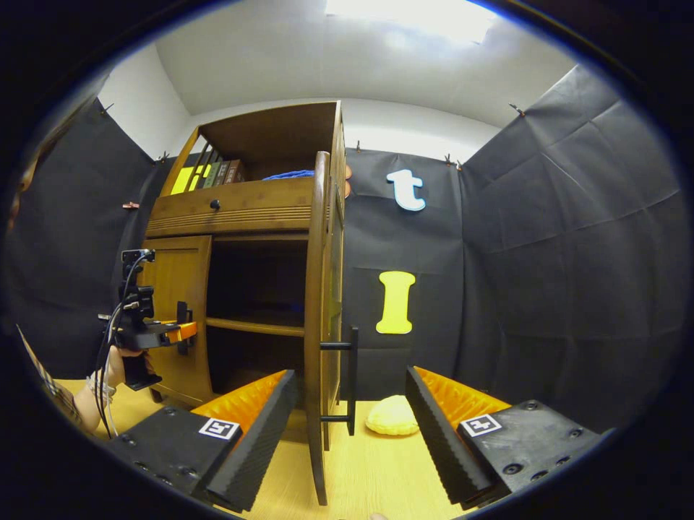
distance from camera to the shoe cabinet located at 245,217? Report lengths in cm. Approximately 48.7 cm.
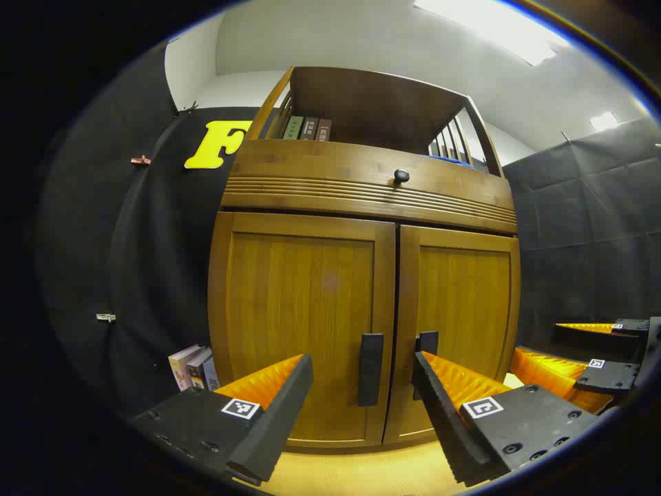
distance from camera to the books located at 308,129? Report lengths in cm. Approximately 61.1 cm.
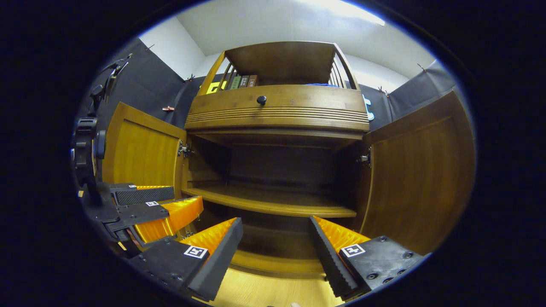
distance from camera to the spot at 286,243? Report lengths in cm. Approximately 53.1 cm.
